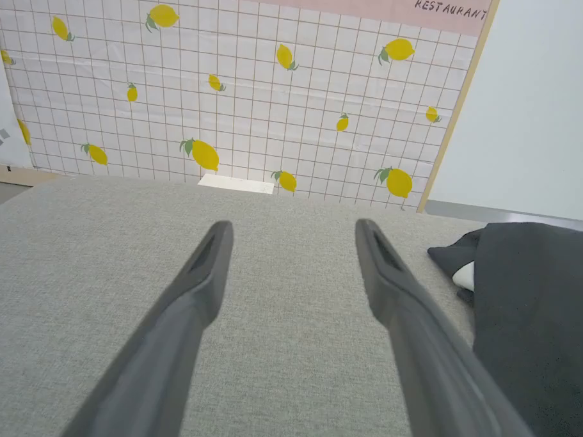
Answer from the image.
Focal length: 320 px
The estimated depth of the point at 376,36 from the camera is 74.9 cm.
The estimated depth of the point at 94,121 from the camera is 87.7 cm.
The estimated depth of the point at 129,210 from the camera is 35.4 cm.
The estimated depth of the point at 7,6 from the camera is 72.0 cm.
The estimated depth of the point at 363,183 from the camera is 95.2 cm.
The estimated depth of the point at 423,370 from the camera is 6.3 cm.
